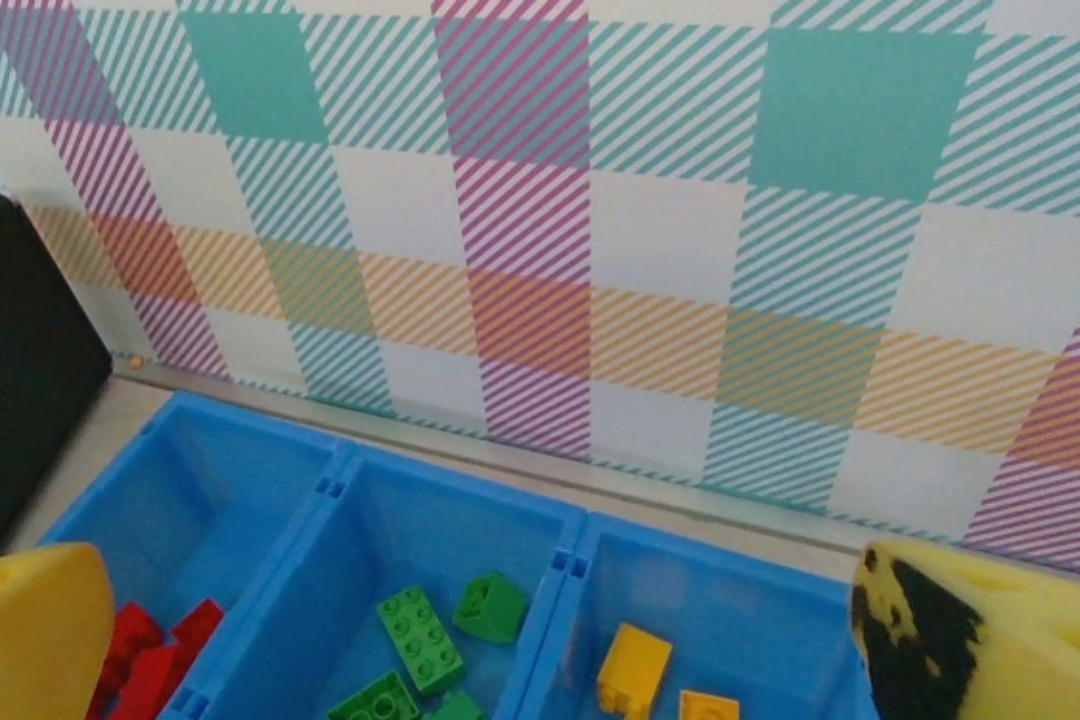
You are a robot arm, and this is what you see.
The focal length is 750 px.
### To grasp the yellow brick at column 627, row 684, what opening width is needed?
About 3.2cm, judging by the image.

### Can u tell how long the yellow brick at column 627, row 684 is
My estimate is 4.7cm.

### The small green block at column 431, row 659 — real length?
Estimated 6.5cm.

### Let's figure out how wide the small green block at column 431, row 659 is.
Somewhere near 2.9cm.

